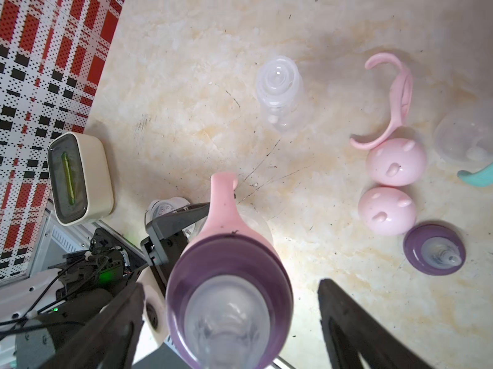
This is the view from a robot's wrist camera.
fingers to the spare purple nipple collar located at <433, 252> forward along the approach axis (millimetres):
150
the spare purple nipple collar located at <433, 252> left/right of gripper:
right
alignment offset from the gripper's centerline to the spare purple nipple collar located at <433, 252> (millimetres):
right 276, down 118
